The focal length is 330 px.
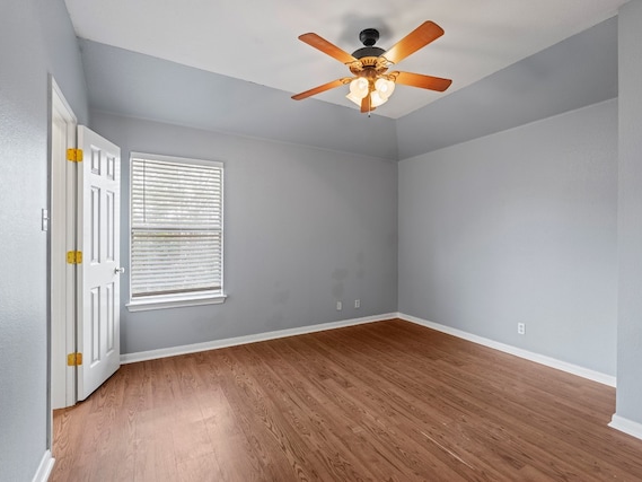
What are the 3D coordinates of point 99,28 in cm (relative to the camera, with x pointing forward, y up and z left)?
(262, 163, 169)

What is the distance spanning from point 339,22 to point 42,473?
10.9 feet

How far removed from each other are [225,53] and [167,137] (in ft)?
4.27

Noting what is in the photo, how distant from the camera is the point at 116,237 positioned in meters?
3.27

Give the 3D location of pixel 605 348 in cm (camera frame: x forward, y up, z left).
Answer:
(290, -98, -261)

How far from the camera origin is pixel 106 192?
121 inches

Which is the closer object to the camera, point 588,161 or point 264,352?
point 588,161

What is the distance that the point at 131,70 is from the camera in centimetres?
308

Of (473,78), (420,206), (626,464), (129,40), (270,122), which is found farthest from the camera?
(420,206)

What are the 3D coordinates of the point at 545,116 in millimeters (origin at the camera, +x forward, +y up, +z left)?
(3317, 1288, -2335)

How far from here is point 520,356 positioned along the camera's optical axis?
11.6 ft

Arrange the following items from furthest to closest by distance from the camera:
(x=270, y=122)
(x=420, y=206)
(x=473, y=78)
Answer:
1. (x=420, y=206)
2. (x=270, y=122)
3. (x=473, y=78)

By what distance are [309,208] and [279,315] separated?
151 cm

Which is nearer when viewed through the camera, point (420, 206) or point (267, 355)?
point (267, 355)

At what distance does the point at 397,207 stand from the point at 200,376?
3.68 m

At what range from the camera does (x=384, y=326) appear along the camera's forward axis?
4.79 metres

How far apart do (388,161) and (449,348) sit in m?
2.91

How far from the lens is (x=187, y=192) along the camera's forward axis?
12.7 feet

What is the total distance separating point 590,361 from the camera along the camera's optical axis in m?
2.99

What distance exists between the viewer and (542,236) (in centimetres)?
341

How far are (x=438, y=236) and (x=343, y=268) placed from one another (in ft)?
4.69

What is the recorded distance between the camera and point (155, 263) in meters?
3.77

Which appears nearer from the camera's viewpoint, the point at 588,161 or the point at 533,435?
the point at 533,435
